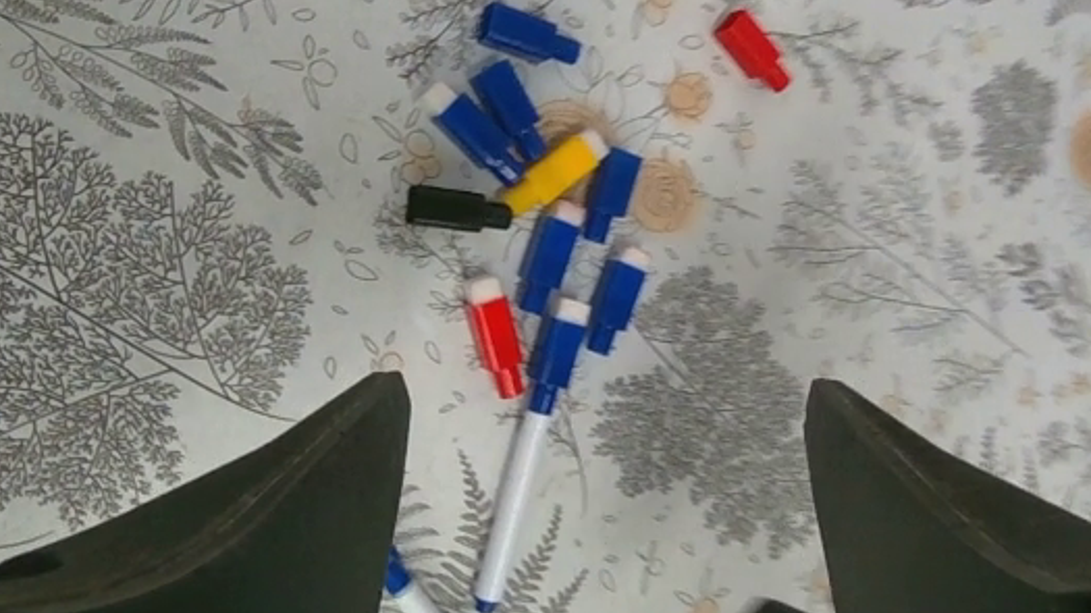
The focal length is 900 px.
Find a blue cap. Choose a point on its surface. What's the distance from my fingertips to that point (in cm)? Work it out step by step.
Where the fingertips would meet: at (612, 401), depth ≈ 14.9 cm
Blue cap: at (618, 173), depth ≈ 31.2 cm
Forward = object depth − fingertip depth = 31.2 − 14.9 = 16.3 cm
Right of the fingertips ≈ -0.1 cm
Down from the fingertips ≈ -5.9 cm
Straight-line distance = √(forward² + right² + down²) = √(16.3² + (-0.1)² + (-5.9)²) = 17.3 cm
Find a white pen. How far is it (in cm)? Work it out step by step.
Position in the image: (568, 314)
Edge pixels: (476, 610), (571, 300)
Size in pixels = √((571 − 476)² + (610 − 300)²) = 324 px
Real size ≈ 11.1 cm
Depth = focal length × real size / size in pixels = 900 × 11.1 / 324 = 30.8 cm
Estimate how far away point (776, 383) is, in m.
0.365
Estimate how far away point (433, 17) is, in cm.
29.1
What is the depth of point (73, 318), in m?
0.250
